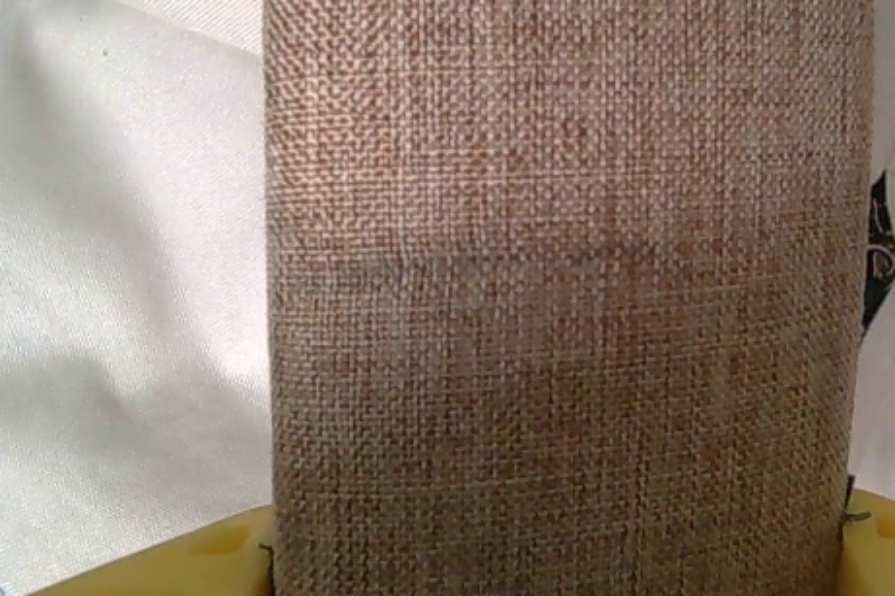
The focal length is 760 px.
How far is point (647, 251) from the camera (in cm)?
6.9
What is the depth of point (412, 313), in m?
0.07
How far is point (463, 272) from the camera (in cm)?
6.7
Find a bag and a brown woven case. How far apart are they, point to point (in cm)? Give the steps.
Bag: pixel (90, 270), depth: about 21.8 cm
Brown woven case: pixel (567, 177), depth: about 6.7 cm
Gap in the image plane: about 13.4 cm
Depth gap = 21.8 - 6.7 = 15.1 cm
Distance = sqrt(gap in the image plane^2 + depth gap^2) = sqrt(13.4^2 + 15.1^2) = 20.2 cm
